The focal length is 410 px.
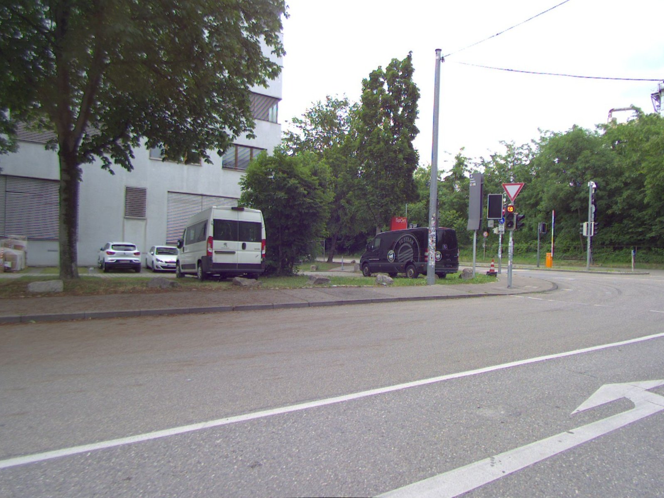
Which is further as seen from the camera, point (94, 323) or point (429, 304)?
point (429, 304)

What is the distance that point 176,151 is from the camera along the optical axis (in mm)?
15514

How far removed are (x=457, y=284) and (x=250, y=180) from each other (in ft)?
32.3

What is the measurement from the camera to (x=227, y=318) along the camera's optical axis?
8.38 metres

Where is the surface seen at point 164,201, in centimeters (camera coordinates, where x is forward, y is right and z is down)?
(2747, -1120, -304)

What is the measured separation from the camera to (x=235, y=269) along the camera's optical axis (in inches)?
543

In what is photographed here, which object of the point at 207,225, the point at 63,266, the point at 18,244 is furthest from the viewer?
the point at 18,244

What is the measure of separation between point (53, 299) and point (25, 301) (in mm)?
515

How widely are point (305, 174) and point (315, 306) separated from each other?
799 centimetres

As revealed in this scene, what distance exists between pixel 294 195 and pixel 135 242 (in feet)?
50.5

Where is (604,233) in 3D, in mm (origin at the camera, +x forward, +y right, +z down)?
(37534, 25209, -1403)

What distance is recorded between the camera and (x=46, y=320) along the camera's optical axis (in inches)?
302

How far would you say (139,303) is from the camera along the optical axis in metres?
9.03

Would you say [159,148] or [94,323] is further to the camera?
[159,148]

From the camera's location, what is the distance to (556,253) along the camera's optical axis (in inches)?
1610

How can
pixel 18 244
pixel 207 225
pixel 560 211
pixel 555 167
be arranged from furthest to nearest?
pixel 560 211 → pixel 555 167 → pixel 18 244 → pixel 207 225

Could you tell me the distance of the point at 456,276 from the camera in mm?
17771

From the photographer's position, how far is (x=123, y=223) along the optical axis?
2620 cm

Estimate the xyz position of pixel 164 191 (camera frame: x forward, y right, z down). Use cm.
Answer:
(2746, -1122, -368)

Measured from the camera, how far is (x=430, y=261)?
16.3m

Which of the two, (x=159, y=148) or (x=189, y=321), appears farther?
(x=159, y=148)

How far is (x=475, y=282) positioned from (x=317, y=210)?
709 centimetres

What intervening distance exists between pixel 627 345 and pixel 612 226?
3687 centimetres
